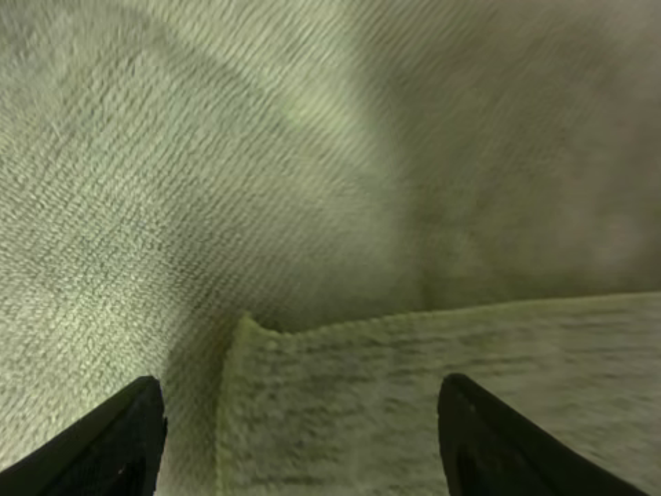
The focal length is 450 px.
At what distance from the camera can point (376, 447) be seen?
11.3cm

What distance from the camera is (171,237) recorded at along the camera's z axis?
3.96 inches

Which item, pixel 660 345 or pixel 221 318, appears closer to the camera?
pixel 221 318

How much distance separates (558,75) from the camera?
0.12m

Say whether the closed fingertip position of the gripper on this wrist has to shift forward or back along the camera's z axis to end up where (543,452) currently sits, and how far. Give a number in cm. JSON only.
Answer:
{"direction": "back", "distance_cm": 3.0}

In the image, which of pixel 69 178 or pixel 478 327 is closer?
pixel 69 178

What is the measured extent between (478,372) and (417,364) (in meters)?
0.02

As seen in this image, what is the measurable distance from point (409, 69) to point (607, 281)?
3.17 inches

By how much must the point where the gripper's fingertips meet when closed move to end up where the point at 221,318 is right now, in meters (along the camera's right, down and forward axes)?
(-0.018, -0.018, 0.009)

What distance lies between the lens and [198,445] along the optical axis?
10.3 cm

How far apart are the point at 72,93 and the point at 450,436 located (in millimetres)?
109

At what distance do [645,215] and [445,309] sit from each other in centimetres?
6.6

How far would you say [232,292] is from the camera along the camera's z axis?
0.10 m

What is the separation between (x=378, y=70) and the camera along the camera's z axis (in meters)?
0.11

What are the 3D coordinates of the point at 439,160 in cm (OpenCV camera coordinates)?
(2.8, -2.2, 11.7)

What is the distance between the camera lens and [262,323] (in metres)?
0.11

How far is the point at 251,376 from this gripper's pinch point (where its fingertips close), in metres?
0.01

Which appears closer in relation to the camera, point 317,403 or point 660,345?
point 317,403

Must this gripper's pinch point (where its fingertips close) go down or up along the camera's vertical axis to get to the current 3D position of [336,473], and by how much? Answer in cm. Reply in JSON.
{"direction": "down", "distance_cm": 2.1}

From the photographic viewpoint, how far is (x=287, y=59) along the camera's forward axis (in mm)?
106

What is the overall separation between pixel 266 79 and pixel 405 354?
0.08 m

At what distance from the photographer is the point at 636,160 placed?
132 mm

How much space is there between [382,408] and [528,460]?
0.174ft

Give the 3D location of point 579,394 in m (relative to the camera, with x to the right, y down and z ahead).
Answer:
(0.068, 0.040, 0.128)

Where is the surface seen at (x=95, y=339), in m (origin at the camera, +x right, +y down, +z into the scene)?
(-0.053, 0.021, 0.096)
